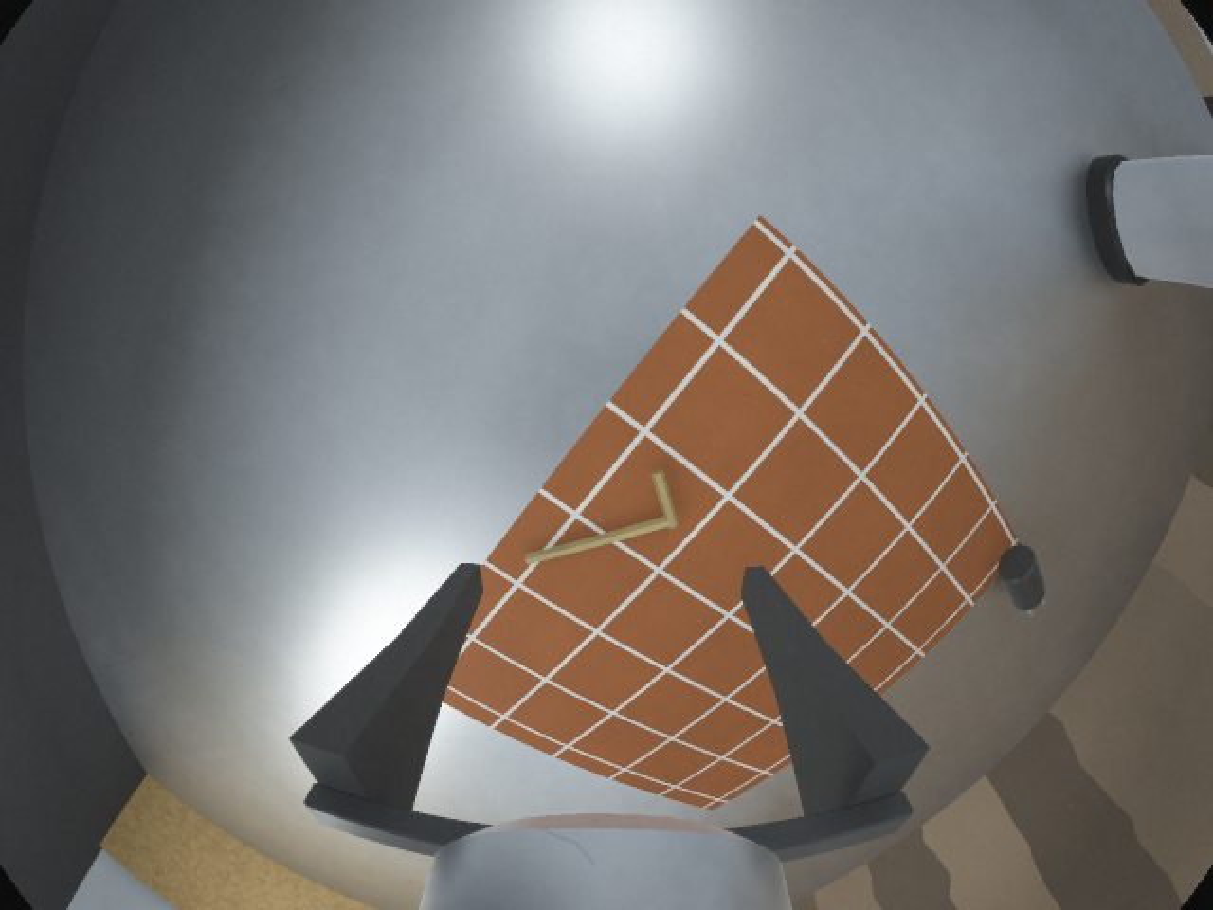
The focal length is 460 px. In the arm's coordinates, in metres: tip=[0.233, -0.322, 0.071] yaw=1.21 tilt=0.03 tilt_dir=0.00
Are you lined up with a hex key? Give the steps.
Hex key: at (618, 533)
Going straight down, the gripper lands at: (611, 505)
Gap right in the picture ≈ 0.003 m
Gap up in the picture ≈ -0.012 m
Picture right, in the arm's axes = (cos(yaw), sin(yaw)) = (cos(1.21), sin(1.21)) = (0.353, 0.936)
Picture up, in the arm's axes = (-sin(yaw), cos(yaw)) = (-0.936, 0.353)
Move = gap right × picture right + gap up × picture up = 0.003 × (0.353, 0.936) + (-0.012) × (-0.936, 0.353) = (0.012, -0.001) m
Target = tip + move = (0.233, -0.322) + (0.012, -0.001) = (0.245, -0.323) m
Length of the move = √(0.012² + (-0.001)²) = 0.012 m
Lined up (within 0.02 m)? 0.012 < 0.02, so yes
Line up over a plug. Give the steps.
Plug: at (1022, 577)
Going straight down, the gripper lands at: (611, 505)
Gap right in the picture ≈ 0.250 m
Gap up in the picture ≈ -0.046 m
Picture right, in the arm's axes = (cos(yaw), sin(yaw)) = (cos(1.21), sin(1.21)) = (0.353, 0.936)
Picture up, in the arm's axes = (-sin(yaw), cos(yaw)) = (-0.936, 0.353)
Move = gap right × picture right + gap up × picture up = 0.250 × (0.353, 0.936) + (-0.046) × (-0.936, 0.353) = (0.131, 0.218) m
Target = tip + move = (0.233, -0.322) + (0.131, 0.218) = (0.364, -0.104) m
Length of the move = √(0.131² + 0.218²) = 0.254 m
Lined up before the move (within 0.02 m)? 0.254 ≥ 0.02, so no
